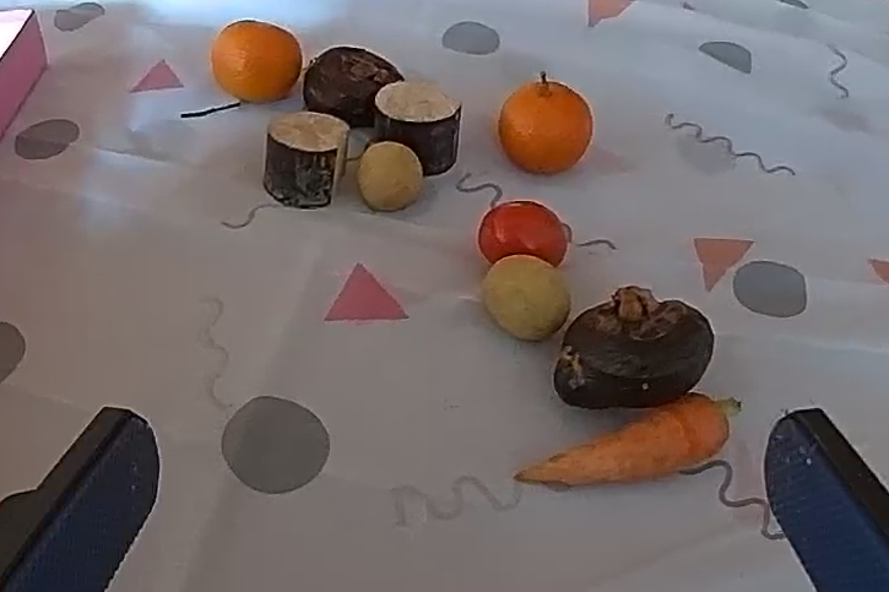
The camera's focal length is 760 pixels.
1. To start with the rightmost of the two items in the image, which should the arm pick up, the yellowish ball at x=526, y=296 or the orange at x=254, y=58?
the yellowish ball
2. A point one quarter of the way from the carrot toward the yellowish ball lies on which side of the carrot, left or right?
left
3. If an editor dragged the two together until they overlapped, respecting occlusion by depth, which of the orange at x=254, y=58 or the carrot would get covered?
the orange
4. Does the orange at x=254, y=58 miss out on being the less distant of it and the carrot from the lens?
yes
5. Project the centers of the carrot and the orange at x=254, y=58 onto the image's horizontal axis. Which end of the resulting interval, right or left, comes from the carrot?
right
